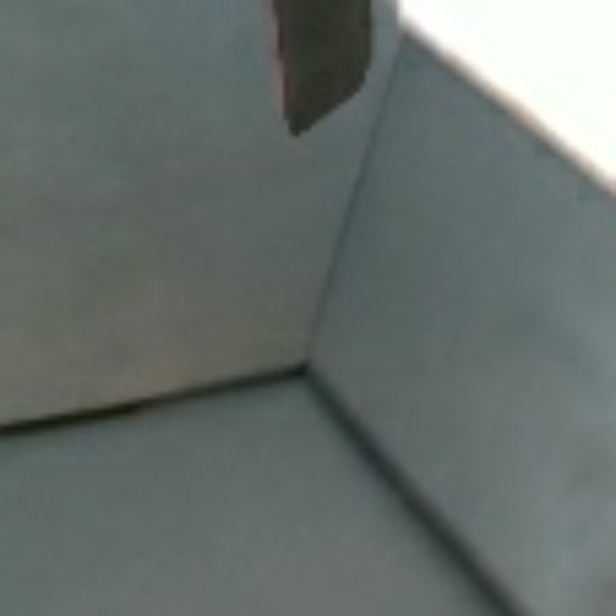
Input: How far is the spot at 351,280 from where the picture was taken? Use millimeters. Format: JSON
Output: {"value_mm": 587}
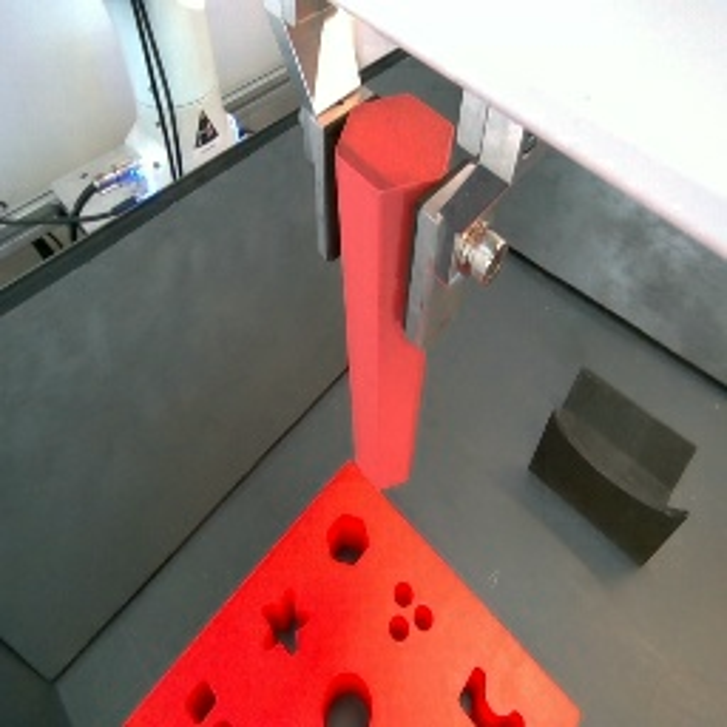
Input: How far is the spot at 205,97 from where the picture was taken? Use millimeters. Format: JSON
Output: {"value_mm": 575}
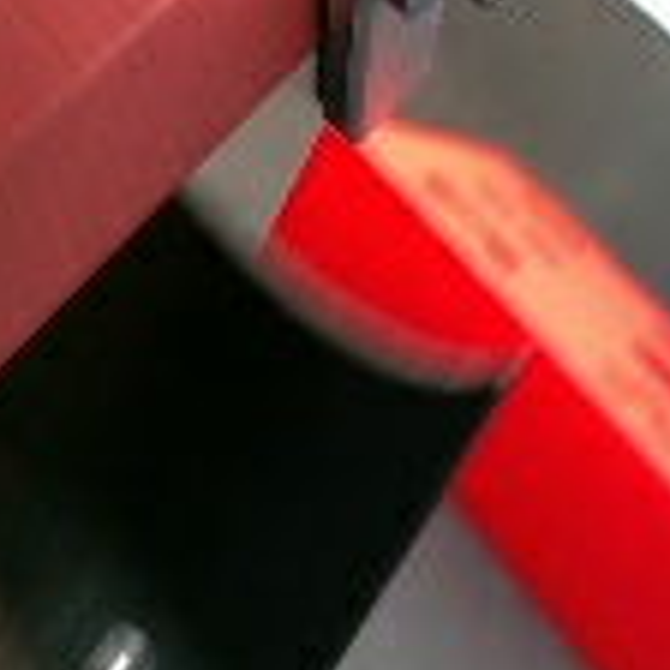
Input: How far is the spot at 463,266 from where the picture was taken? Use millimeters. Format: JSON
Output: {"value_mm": 308}
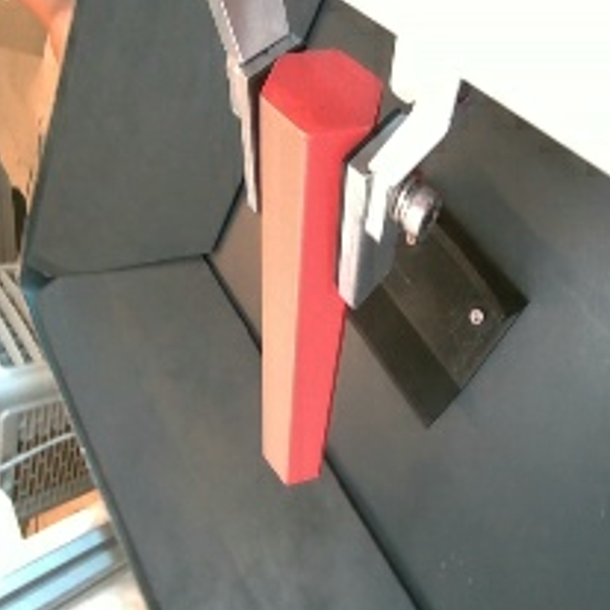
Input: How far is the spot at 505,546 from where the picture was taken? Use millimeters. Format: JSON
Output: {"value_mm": 388}
